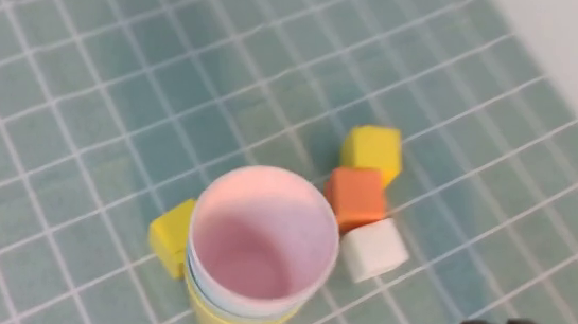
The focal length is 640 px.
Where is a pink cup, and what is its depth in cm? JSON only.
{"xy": [264, 234], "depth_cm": 39.4}
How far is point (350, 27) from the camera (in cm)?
59.2
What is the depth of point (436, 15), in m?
0.613
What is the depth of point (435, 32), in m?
0.604
